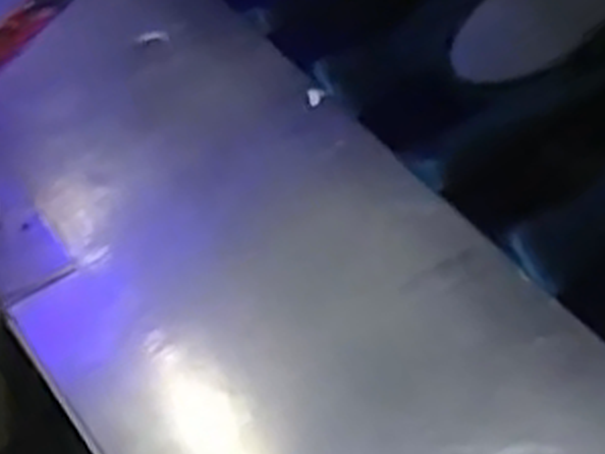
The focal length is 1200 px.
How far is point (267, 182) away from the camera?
0.686 m

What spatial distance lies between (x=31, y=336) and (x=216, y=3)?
0.961ft

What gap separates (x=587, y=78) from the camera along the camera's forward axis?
0.787 metres

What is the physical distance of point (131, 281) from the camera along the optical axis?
0.642 metres

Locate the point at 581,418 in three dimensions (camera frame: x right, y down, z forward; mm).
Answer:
(131, 89, 576)

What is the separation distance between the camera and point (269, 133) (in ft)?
2.333

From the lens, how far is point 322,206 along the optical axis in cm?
67.1

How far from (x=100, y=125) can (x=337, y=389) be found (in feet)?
0.763

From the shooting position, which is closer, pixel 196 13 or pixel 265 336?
pixel 265 336

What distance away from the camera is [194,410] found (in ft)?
1.942

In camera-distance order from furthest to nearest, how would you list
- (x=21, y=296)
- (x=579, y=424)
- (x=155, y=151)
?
(x=155, y=151)
(x=21, y=296)
(x=579, y=424)

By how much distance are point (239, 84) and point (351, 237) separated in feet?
0.479

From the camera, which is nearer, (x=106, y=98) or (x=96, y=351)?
(x=96, y=351)

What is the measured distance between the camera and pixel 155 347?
0.615 meters

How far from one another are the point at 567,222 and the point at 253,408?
8.78 inches

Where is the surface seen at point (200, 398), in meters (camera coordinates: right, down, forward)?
(-0.050, 0.083, 0.595)

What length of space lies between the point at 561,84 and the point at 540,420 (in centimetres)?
28.5

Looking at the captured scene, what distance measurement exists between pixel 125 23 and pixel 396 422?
337 millimetres

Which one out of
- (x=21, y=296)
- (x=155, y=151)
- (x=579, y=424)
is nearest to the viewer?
(x=579, y=424)

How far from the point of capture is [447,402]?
1.918ft

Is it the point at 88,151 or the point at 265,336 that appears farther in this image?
the point at 88,151

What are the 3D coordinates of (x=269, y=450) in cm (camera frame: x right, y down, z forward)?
(-1.6, 10.5, 57.7)

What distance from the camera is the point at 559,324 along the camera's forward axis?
0.609 meters
